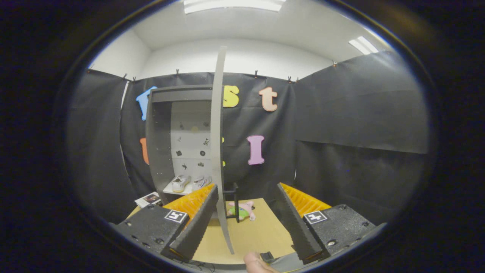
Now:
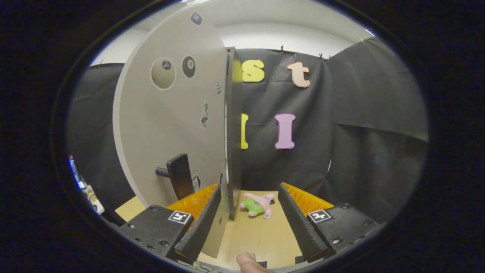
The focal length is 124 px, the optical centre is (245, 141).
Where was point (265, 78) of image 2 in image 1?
[238, 104]
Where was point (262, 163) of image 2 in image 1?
[237, 177]
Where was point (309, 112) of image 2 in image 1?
[275, 132]
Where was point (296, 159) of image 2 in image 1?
[266, 171]
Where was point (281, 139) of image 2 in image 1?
[253, 157]
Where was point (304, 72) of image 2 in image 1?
[273, 97]
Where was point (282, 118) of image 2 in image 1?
[253, 139]
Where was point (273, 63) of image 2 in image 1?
[246, 89]
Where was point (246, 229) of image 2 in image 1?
[240, 231]
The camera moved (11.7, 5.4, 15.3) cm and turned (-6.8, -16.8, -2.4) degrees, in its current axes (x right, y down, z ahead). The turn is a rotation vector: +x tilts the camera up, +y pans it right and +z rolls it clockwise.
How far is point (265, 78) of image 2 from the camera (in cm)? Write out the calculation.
Same point in image 1: (238, 104)
Lens distortion: too large to triangulate
Depth ≈ 85.0 cm
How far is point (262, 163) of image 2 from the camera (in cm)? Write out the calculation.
Same point in image 1: (237, 177)
Lens distortion: too large to triangulate
Depth ≈ 99.2 cm
